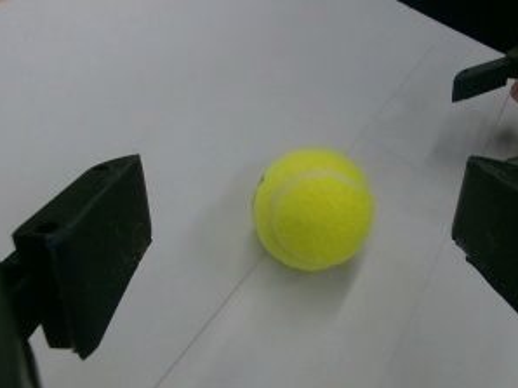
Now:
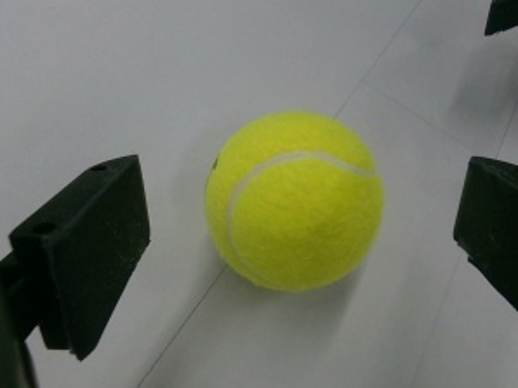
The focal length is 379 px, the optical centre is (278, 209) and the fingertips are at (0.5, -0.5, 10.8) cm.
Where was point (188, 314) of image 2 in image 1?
[230, 293]
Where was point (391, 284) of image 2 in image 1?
[383, 278]
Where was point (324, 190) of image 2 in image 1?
[334, 193]
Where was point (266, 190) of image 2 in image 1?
[298, 193]
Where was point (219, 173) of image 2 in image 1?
[266, 184]
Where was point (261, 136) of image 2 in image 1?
[294, 161]
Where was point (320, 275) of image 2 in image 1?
[331, 252]
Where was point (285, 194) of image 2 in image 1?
[310, 195]
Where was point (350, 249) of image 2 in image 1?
[351, 234]
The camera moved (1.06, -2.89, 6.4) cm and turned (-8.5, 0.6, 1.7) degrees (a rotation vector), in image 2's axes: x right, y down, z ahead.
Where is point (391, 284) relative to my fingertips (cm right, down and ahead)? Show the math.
In image 1: (383, 278)
Lens distortion: small
Without the rotation = (383, 278) rotated by (8.5, -0.6, -1.7) degrees = (378, 218)
Disparity in y = 218 - 284 = -66 px
Pixels from centre = 218 - 209 = 9 px
Depth = (focal length × move down - pixels from centre × move ahead) / disparity = (379 × (-2.89) - 9 × 6.4) / (-66) = (-1095.31 - 57.6) / (-66) = -1152.91 / (-66) = 17.5 cm
Right of the camera = (x - centre x) × depth / focal length = (391 - 278) × 17.5 / 379 = 5.2 cm
Down from the camera = (y - centre y) × depth / focal length = (284 - 209) × 17.5 / 379 = 3.5 cm
Offset = (right, down, depth) - fingertips = (5.2, 3.5, 17.5) - (0.5, -0.5, 10.8) = (4.7, 4.0, 6.7) cm
Would the fingertips close on that exact spot? no
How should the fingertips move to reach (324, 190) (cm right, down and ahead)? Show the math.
In image 1: (334, 193)
Lens distortion: small
Without the rotation = (334, 193) rotated by (8.5, -0.6, -1.7) degrees = (330, 134)
Disparity in y = 134 - 190 = -56 px
Pixels from centre = 134 - 209 = -75 px
Depth = (focal length × move down - pixels from centre × move ahead) / disparity = (379 × (-2.89) - (-75) × 6.4) / (-56) = (-1095.31 - (-480)) / (-56) = -615.31 / (-56) = 11.0 cm
Right of the camera = (x - centre x) × depth / focal length = (324 - 278) × 11.0 / 379 = 1.3 cm
Down from the camera = (y - centre y) × depth / focal length = (190 - 209) × 11.0 / 379 = -0.6 cm
Offset = (right, down, depth) - fingertips = (1.3, -0.6, 11.0) - (0.5, -0.5, 10.8) = (0.8, -0.1, 0.2) cm
Would the fingertips close on that exact spot? yes
